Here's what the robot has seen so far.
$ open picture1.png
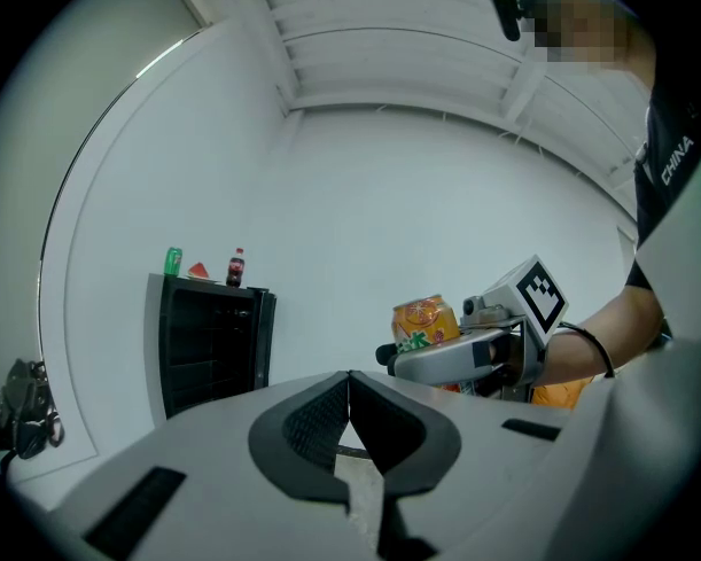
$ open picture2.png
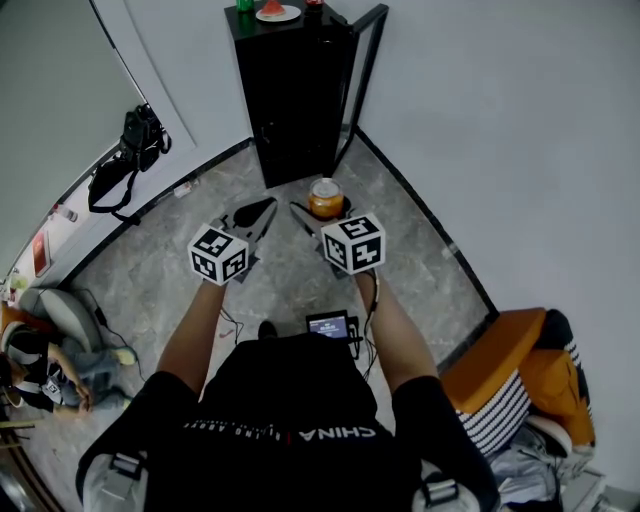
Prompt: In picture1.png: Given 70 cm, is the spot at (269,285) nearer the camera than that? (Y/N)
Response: N

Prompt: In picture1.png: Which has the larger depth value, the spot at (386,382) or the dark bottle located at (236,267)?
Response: the dark bottle located at (236,267)

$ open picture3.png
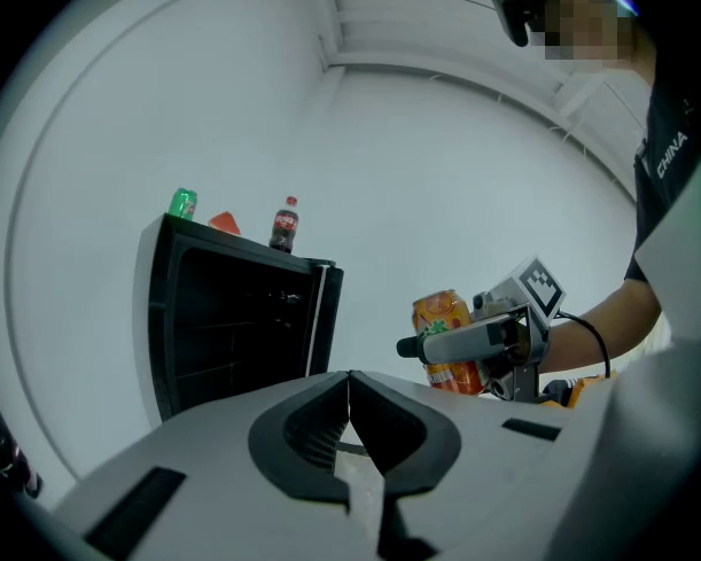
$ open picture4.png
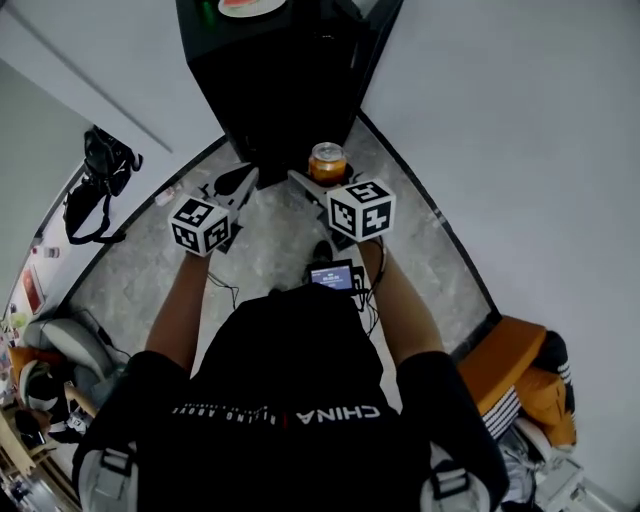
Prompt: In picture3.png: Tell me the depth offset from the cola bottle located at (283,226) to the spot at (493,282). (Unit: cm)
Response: about 26.9 cm

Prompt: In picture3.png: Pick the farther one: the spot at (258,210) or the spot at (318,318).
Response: the spot at (258,210)

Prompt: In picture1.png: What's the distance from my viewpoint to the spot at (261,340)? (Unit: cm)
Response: about 67.1 cm

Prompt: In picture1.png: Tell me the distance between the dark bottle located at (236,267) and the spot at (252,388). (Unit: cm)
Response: about 53.3 cm

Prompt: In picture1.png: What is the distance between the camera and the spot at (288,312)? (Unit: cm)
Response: about 103.9 cm

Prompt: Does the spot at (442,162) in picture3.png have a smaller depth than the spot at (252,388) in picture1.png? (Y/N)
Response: N

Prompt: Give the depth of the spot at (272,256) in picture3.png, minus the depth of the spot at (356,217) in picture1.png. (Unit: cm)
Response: -73.9 cm

